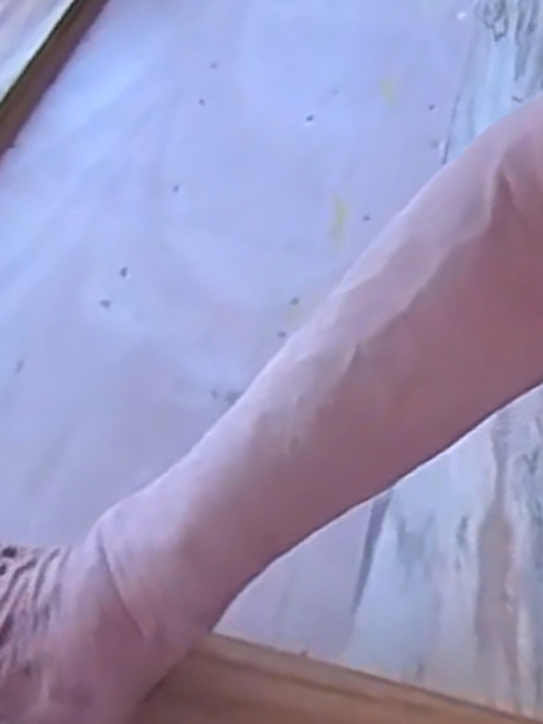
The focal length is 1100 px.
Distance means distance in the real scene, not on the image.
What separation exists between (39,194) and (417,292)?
0.34 m

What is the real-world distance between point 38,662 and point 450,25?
0.60 metres

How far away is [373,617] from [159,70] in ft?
1.41

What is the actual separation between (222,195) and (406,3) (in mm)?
278

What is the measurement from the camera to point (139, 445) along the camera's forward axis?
1.855 ft

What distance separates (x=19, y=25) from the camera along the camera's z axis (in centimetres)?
79.9

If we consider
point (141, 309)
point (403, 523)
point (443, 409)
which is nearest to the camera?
point (443, 409)

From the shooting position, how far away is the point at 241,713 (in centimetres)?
46.7

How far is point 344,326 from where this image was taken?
432mm

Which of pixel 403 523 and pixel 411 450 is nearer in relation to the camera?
pixel 411 450

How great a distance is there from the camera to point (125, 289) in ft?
2.09

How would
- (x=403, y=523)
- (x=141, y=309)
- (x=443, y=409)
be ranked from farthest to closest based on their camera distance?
(x=141, y=309)
(x=403, y=523)
(x=443, y=409)

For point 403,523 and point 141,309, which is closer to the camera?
point 403,523

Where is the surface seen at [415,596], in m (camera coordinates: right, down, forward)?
(0.065, 0.104, 0.524)

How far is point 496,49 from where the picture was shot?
2.704 feet

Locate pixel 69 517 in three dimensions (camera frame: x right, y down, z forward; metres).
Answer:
(-0.097, 0.073, 0.540)

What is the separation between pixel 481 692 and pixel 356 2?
21.97 inches

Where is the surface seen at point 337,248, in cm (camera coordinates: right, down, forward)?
(3.9, -6.8, 65.8)

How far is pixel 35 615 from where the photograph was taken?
1.438 feet

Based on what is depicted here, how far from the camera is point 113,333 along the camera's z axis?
2.017 ft

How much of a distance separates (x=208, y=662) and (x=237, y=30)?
51.2 cm

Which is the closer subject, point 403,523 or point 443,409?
point 443,409

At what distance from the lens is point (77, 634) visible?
0.43 m
